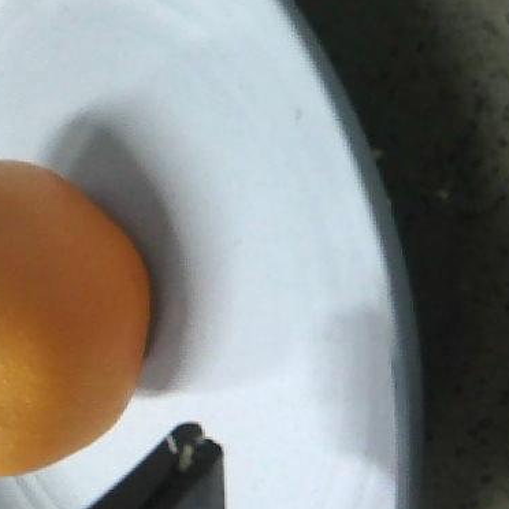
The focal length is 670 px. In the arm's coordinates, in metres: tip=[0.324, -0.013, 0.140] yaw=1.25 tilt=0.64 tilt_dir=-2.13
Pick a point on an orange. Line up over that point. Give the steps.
Orange: at (33, 290)
Where the gripper would land: (448, 414)
Error right in the picture ≈ -0.075 m
Error up in the picture ≈ 0.027 m
Picture right, in the arm's axes = (cos(yaw), sin(yaw)) = (cos(1.25), sin(1.25)) = (0.315, 0.949)
Picture up, in the arm's axes = (-sin(yaw), cos(yaw)) = (-0.949, 0.315)
Move = error right × picture right + error up × picture up = -0.075 × (0.315, 0.949) + 0.027 × (-0.949, 0.315) = (-0.049, -0.063) m
Target = tip + move = (0.324, -0.013) + (-0.049, -0.063) = (0.275, -0.076) m
Distance to move = √((-0.049)² + (-0.063)²) = 0.080 m
Lined up already (within 0.02 m)? 0.080 ≥ 0.02, so no
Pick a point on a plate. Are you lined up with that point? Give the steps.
Plate: at (182, 95)
Where the gripper would land: (448, 414)
Error right in the picture ≈ -0.064 m
Error up in the picture ≈ 0.067 m
Picture right, in the arm's axes = (cos(yaw), sin(yaw)) = (cos(1.25), sin(1.25)) = (0.315, 0.949)
Picture up, in the arm's axes = (-sin(yaw), cos(yaw)) = (-0.949, 0.315)
Move = error right × picture right + error up × picture up = -0.064 × (0.315, 0.949) + 0.067 × (-0.949, 0.315) = (-0.084, -0.040) m
Target = tip + move = (0.324, -0.013) + (-0.084, -0.040) = (0.240, -0.053) m
Distance to move = √((-0.084)² + (-0.040)²) = 0.093 m
Lined up (within 0.02 m)? 0.093 ≥ 0.02, so no
